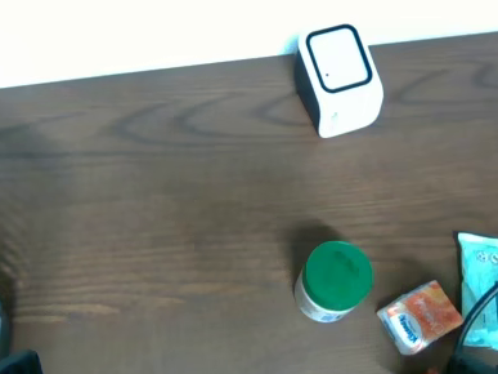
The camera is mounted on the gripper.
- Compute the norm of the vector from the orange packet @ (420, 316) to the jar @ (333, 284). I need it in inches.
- Just about 4.5in.
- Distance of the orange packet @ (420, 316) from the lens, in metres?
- Roughly 0.443m.
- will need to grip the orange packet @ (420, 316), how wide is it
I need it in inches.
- My estimate is 2.9in.
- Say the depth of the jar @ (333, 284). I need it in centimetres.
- The jar @ (333, 284) sits about 40.6cm away.
